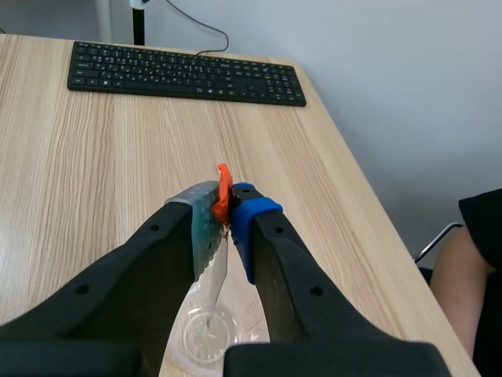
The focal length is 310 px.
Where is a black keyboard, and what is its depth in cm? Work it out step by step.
Pixel: (108, 68)
Endpoints: (70, 65), (298, 83)
Size in the image = √((298 - 70)² + (83 - 65)²) = 229 px
Physical size ≈ 40.9 cm
Depth = focal length · physical size / size in the image = 310 · 40.9 / 229 = 55.4 cm
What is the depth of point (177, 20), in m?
0.767
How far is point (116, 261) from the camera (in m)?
0.072
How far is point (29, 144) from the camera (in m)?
0.399
